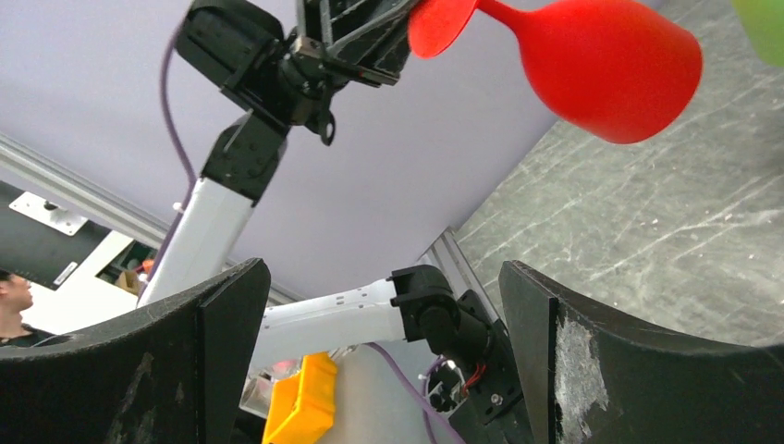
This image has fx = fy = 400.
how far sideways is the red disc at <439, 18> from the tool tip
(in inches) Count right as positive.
1.0
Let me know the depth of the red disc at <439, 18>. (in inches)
8.1
